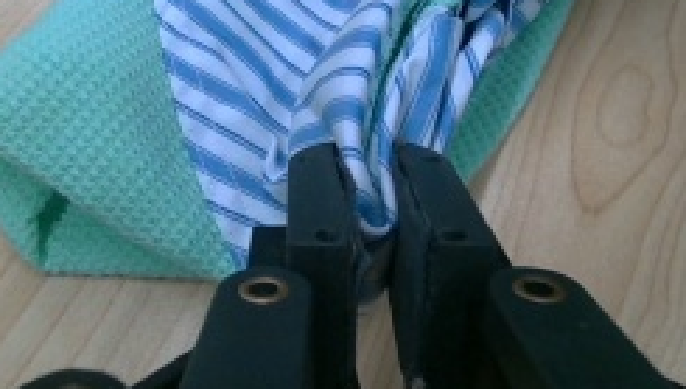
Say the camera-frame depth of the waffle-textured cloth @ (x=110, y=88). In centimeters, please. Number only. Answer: 12.9
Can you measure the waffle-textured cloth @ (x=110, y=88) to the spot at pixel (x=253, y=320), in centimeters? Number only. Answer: 8.4
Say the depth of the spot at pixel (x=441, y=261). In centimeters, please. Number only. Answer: 7.4
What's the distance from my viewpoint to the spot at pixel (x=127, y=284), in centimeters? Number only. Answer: 13.9
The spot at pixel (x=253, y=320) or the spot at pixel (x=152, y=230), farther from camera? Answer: spot at pixel (x=152, y=230)
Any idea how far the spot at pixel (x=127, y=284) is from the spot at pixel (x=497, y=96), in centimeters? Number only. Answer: 10.0
